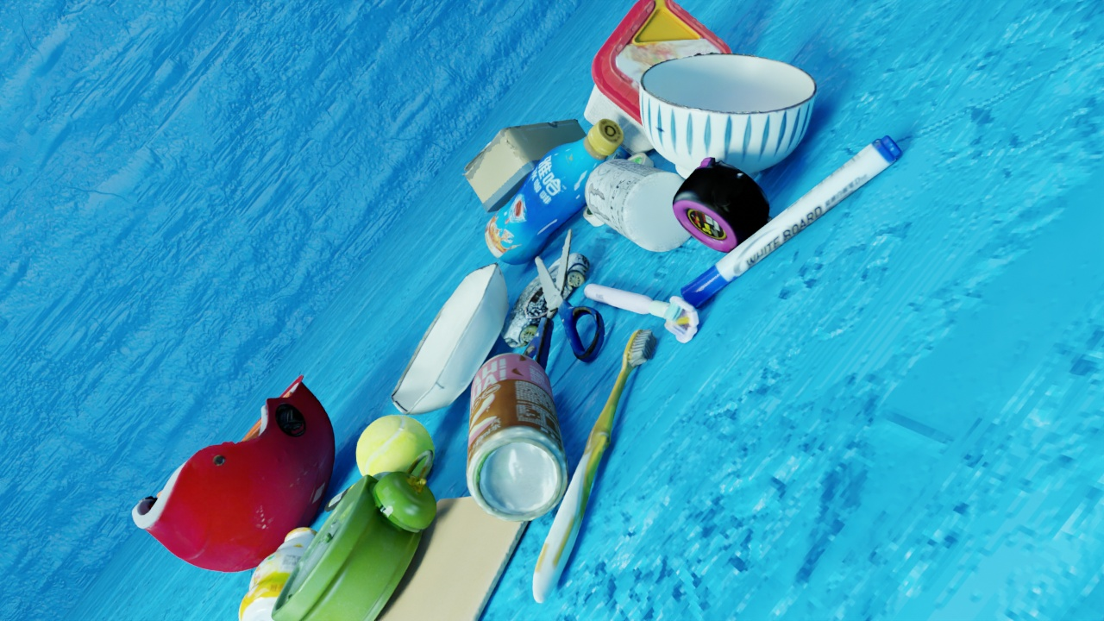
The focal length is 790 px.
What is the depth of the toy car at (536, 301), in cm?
70.7
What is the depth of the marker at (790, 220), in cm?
45.7
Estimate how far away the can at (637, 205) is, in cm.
63.3
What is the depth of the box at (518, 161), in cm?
90.4
